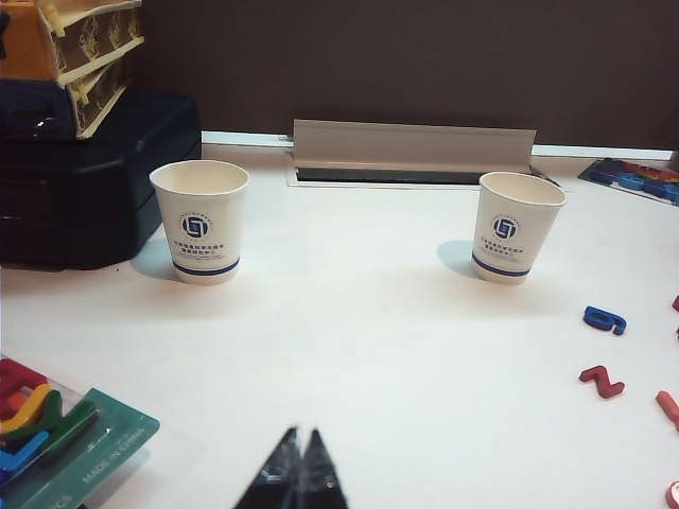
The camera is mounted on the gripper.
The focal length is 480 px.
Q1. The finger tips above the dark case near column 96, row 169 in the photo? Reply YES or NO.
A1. NO

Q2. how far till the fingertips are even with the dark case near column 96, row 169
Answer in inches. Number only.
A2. 11

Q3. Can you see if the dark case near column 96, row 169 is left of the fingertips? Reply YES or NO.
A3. YES

